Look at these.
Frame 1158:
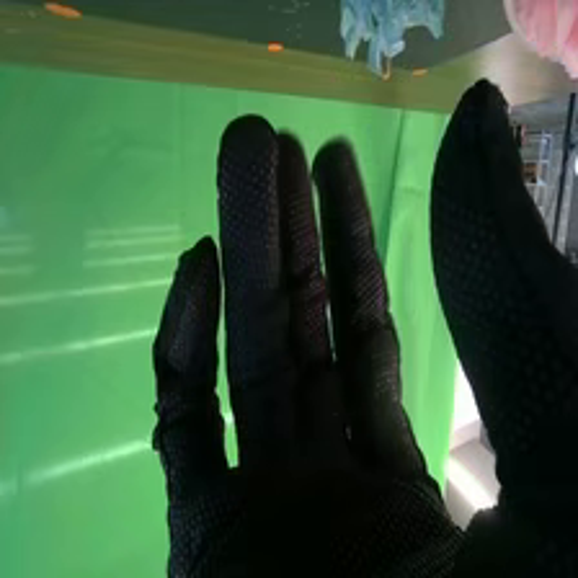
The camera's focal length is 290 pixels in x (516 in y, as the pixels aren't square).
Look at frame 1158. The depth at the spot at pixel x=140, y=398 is 39.6 cm.
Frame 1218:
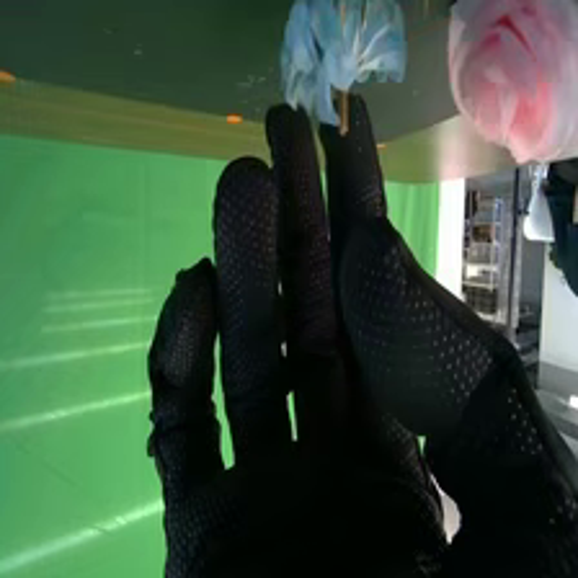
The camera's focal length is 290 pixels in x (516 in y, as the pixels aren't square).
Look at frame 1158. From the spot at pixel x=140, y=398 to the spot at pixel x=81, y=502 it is 10.5 cm.
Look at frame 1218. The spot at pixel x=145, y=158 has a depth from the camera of 35.0 cm.
